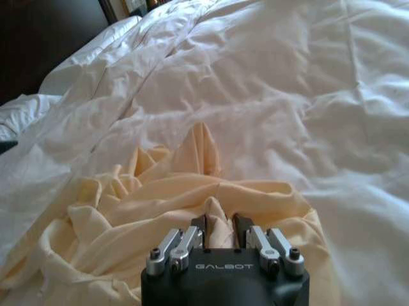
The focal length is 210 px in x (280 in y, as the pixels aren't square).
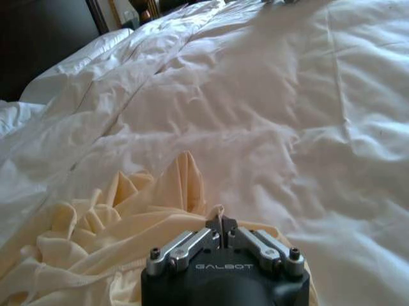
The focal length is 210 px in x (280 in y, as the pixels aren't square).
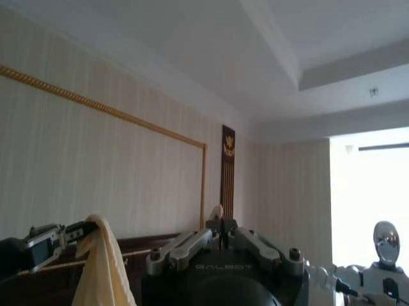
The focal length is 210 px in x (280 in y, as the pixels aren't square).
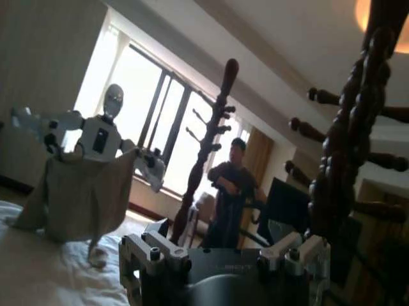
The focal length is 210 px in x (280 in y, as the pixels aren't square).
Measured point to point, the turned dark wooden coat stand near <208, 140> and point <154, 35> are 238.8 cm apart.
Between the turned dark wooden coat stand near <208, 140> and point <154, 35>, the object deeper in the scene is point <154, 35>.
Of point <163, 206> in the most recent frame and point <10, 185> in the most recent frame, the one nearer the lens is point <10, 185> in the most recent frame.
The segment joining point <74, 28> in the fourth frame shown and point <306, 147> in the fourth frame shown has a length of 444.8 cm.
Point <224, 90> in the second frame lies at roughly 57.3 cm from the camera.
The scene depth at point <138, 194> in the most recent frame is 437.5 cm.
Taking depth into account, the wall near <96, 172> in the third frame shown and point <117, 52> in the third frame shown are 78.8 cm apart.
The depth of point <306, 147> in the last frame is 443.7 cm.
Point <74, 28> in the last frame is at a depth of 291.9 cm.
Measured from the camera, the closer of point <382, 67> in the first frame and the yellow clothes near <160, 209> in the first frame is the yellow clothes near <160, 209> in the first frame.
